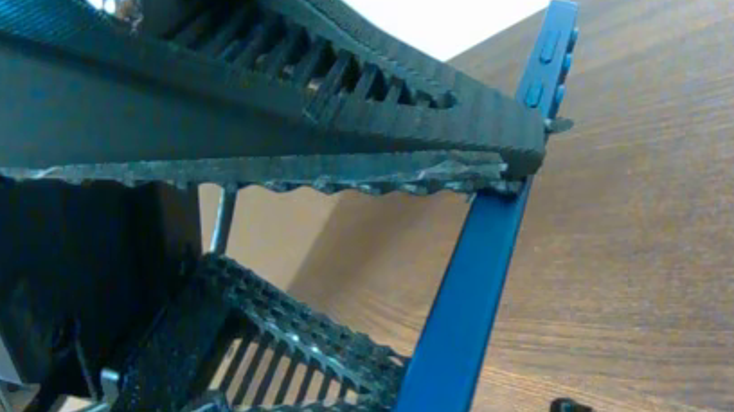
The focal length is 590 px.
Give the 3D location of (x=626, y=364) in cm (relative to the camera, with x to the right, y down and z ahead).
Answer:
(14.0, 8.5, 30.7)

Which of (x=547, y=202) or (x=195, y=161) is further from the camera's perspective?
(x=547, y=202)

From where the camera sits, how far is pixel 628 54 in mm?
482

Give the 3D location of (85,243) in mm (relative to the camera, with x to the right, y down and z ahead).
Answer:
(-56, 8, 119)

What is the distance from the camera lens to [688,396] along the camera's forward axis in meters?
0.268

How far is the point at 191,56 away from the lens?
7.5 cm

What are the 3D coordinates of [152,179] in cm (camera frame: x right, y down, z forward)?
(-2.9, -0.4, 7.9)

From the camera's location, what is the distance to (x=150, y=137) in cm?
7.6

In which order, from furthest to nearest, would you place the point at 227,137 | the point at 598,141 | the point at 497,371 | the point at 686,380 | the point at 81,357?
the point at 598,141, the point at 497,371, the point at 686,380, the point at 81,357, the point at 227,137

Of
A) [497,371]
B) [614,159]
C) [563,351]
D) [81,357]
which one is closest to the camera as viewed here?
[81,357]

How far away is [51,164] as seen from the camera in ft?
0.248

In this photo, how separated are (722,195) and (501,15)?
455 millimetres

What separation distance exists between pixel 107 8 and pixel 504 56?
2.198 feet

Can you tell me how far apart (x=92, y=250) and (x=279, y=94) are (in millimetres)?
67

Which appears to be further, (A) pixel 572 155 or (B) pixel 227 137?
(A) pixel 572 155

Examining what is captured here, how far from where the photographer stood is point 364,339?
15.6 centimetres

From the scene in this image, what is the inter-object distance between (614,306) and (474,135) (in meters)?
0.291

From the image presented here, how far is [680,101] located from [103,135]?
0.411 metres

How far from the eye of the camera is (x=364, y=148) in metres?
0.082

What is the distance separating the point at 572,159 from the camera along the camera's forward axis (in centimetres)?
46.1

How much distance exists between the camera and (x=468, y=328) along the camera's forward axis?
8.0cm

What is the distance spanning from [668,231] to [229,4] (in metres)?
0.315

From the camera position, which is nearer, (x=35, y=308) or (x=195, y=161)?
(x=195, y=161)
